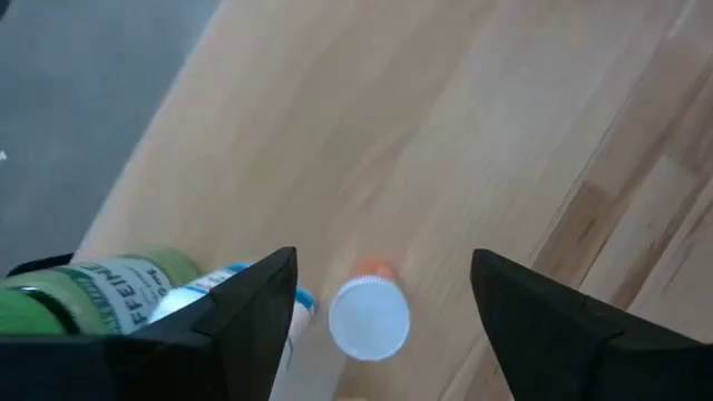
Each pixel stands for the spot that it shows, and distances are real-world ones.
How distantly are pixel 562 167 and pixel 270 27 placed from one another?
0.525 ft

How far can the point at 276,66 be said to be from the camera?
183 mm

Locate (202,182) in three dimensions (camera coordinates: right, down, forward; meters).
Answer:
(-0.081, -0.011, 0.187)

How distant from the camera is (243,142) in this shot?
0.608 ft

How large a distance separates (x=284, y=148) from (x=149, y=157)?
7.1 centimetres

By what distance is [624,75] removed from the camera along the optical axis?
0.17m

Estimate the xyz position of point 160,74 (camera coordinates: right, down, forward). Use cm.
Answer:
(-44.3, -29.0, 80.1)

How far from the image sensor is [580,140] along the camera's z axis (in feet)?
0.57

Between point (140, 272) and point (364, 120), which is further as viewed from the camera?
point (364, 120)

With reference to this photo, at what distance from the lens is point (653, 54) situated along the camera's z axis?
16.9 cm

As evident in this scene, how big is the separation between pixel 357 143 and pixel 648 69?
143 millimetres

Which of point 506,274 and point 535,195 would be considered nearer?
point 506,274

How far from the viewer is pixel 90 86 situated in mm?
815

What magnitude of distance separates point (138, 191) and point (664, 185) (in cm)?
26.2

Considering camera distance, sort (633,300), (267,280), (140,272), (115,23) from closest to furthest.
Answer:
(267,280) < (140,272) < (633,300) < (115,23)

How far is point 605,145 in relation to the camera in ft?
0.56

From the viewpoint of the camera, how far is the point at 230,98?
7.25 inches
